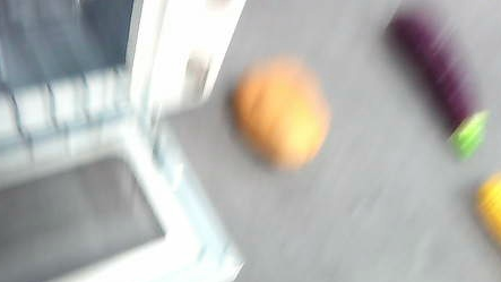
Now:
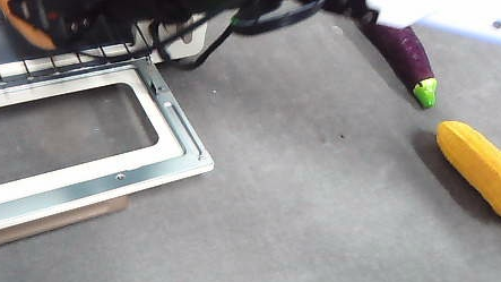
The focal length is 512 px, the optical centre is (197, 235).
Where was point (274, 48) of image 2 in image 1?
hidden
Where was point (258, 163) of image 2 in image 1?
[280, 242]
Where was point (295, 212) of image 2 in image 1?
out of view
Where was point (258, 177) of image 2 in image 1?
[281, 261]
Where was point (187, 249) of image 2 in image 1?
out of view
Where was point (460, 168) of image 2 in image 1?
out of view
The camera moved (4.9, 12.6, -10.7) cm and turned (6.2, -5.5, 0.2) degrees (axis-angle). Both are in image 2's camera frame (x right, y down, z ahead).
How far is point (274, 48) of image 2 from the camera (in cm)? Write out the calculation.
Match in image 1: hidden, so can't triangulate
Estimated depth ≈ 62.5 cm
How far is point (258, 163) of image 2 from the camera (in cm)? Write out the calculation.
Match in image 1: (280, 242)
Lens distortion: small
With the camera's turn undone = (280, 242) rotated by (-6.2, 5.5, -0.2) degrees = (332, 298)
Disparity in y = 298 - 163 = 135 px
Pixels from centre = 298 - 235 = 63 px
Depth = (focal length × move down - pixels from centre × move ahead) / disparity = (512 × 12.6 - 63 × (-10.7)) / 135 = (6451.2 - (-674.1)) / 135 = 7125.3 / 135 = 52.8 cm
